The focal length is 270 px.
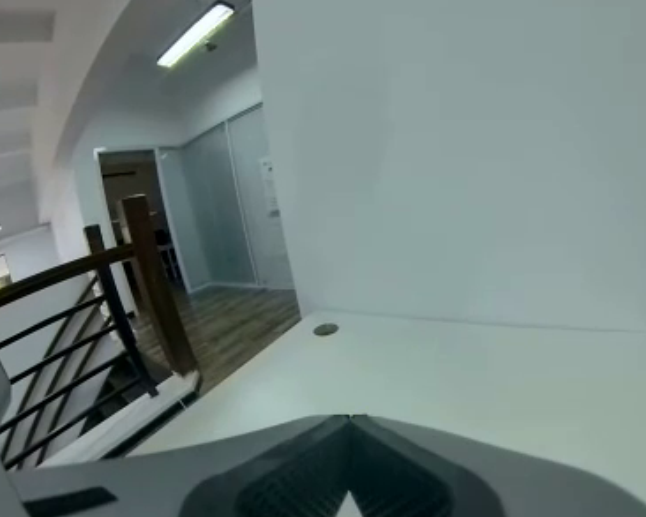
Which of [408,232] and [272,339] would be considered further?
[272,339]

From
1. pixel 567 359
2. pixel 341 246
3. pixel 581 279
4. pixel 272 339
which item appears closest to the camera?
pixel 567 359

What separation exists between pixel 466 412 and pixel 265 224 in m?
3.841

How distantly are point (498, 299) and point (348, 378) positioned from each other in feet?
1.139

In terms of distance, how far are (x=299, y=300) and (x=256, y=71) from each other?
3599 millimetres

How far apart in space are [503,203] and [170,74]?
5556mm

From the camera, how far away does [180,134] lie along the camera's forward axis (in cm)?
435.3

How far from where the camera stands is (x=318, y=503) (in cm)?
7.3

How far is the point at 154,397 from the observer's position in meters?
1.541

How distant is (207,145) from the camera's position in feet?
13.645

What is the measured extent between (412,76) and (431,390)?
0.578 m

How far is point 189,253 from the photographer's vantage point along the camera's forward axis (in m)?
4.978

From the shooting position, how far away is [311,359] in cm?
50.6

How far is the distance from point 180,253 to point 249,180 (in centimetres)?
217.4

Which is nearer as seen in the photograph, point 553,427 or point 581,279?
point 553,427

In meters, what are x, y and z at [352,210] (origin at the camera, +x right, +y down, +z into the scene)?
(0.066, -0.111, 0.611)

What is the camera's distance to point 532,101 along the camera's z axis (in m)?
0.358

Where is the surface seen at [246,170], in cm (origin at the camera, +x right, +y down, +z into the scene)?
(-113.3, -130.1, 383.2)

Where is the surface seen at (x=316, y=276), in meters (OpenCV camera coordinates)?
(-0.017, 0.047, 0.716)

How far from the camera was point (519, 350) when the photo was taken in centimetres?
38.7

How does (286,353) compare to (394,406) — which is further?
(286,353)

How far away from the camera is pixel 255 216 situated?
399.5 centimetres

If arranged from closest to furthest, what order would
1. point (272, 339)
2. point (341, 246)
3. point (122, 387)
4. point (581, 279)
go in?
1. point (581, 279)
2. point (341, 246)
3. point (122, 387)
4. point (272, 339)
